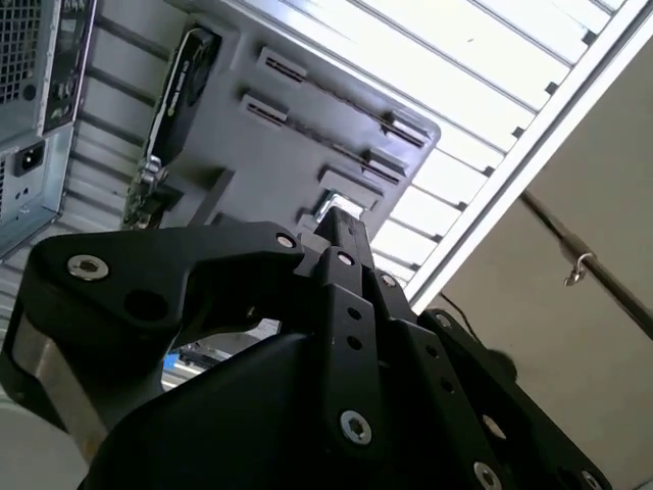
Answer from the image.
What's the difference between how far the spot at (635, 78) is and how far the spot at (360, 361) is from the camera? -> About 38.8 inches.
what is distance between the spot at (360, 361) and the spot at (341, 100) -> About 11.1 inches.
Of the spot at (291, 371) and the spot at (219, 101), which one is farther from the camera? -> The spot at (219, 101).
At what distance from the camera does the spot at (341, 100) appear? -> About 12.7 inches.
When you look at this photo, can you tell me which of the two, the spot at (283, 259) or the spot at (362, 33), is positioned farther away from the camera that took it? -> The spot at (362, 33).
